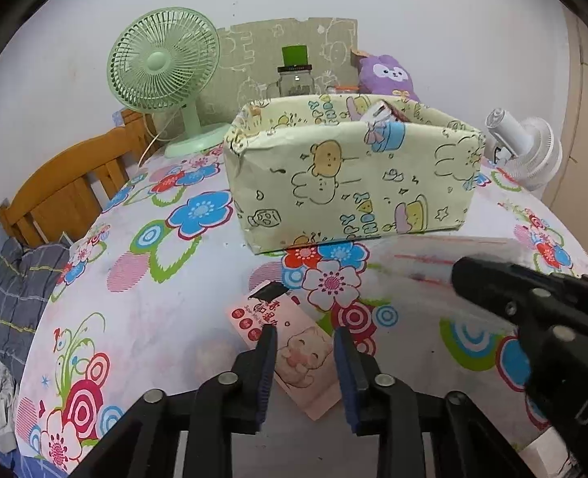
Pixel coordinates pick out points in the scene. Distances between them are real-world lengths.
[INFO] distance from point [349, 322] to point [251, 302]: 6.6cm.
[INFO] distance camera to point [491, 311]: 7.0cm.
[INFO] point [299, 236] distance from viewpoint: 18.7cm.
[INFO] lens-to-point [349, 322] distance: 14.7cm.
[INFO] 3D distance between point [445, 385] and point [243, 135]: 18.8cm.
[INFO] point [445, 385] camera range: 10.4cm.
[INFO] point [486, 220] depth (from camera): 21.1cm.
